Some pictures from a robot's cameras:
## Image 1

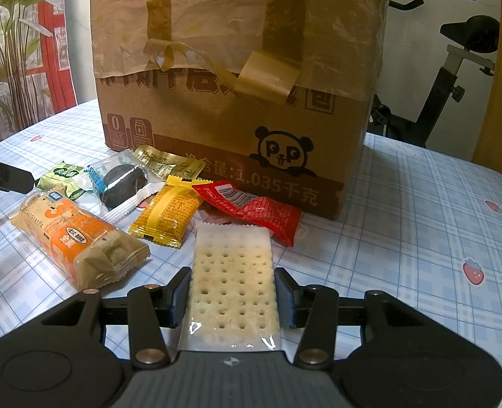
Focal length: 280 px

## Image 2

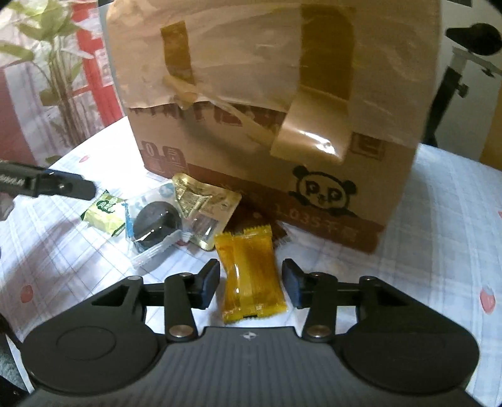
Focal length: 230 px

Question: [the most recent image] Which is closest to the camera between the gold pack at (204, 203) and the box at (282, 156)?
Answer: the box

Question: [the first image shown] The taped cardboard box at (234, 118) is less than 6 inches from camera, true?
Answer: nope

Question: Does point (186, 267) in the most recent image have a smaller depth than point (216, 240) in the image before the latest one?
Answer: nope

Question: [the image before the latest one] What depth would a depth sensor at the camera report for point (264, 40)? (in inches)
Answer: 6.6 inches

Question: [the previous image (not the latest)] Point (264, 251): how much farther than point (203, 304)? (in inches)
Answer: 1.2 inches

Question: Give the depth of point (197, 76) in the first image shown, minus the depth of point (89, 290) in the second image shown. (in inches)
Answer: 1.7 inches

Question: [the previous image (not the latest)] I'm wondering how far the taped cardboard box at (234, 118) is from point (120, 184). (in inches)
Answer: 4.2 inches

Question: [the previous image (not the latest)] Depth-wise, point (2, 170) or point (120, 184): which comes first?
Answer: point (2, 170)

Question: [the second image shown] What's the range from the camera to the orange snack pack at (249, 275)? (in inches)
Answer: 5.7 inches

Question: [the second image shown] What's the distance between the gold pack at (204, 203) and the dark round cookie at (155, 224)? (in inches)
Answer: 2.0 inches

